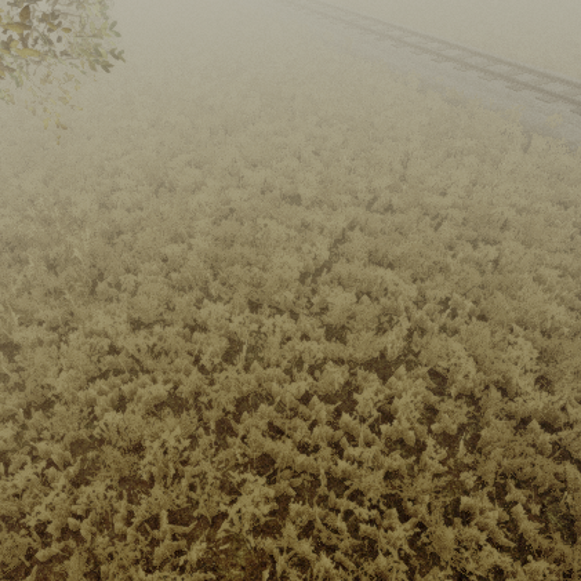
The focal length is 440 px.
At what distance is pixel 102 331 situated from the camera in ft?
24.8

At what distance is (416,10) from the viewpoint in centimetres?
2560

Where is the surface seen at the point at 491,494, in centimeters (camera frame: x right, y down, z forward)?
(264, 267, 624)

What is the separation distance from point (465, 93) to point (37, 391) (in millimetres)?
16144

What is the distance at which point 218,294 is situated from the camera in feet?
28.4

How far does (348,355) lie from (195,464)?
289 centimetres

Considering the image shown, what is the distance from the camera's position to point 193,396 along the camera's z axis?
6.94 meters

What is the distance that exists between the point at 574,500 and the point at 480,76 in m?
15.3

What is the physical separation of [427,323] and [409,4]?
26.9 metres

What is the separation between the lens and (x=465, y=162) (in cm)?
1220

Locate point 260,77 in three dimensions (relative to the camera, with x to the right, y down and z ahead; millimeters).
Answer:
(-1223, -8411, 16790)

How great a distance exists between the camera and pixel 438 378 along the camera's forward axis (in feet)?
24.7

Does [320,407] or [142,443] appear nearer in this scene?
[142,443]

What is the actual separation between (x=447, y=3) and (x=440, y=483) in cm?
3147

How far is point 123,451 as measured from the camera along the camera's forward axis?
6.01 meters

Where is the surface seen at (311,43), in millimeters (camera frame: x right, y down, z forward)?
(962, -11921, 20517)

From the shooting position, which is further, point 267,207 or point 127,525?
point 267,207

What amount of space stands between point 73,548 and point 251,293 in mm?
4666

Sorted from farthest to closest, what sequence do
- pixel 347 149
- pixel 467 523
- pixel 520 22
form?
pixel 520 22 → pixel 347 149 → pixel 467 523

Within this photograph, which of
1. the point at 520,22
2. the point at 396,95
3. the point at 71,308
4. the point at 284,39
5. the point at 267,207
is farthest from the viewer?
the point at 520,22

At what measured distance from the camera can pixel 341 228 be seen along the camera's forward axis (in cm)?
966

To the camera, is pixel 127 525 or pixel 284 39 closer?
pixel 127 525

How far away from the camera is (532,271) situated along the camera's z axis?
8982 millimetres
